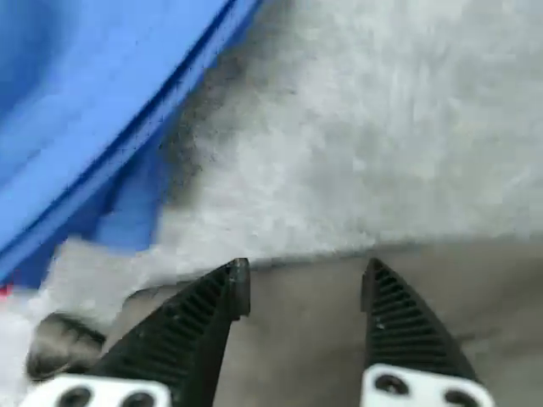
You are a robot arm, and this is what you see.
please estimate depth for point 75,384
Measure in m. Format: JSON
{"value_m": 0.073}
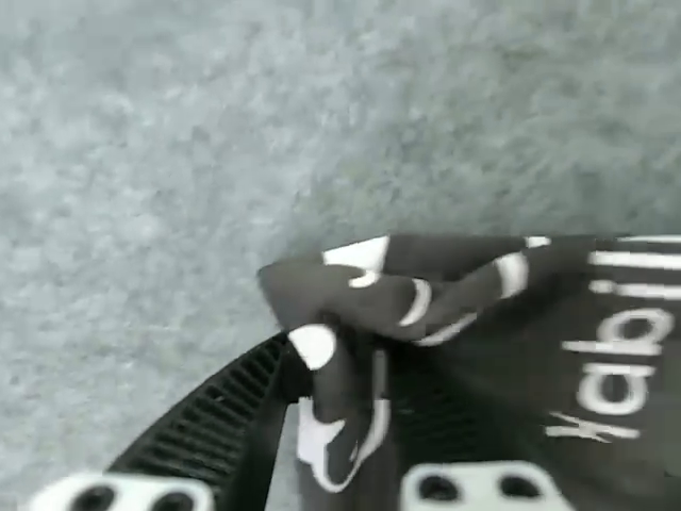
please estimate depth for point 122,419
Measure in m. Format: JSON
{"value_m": 0.120}
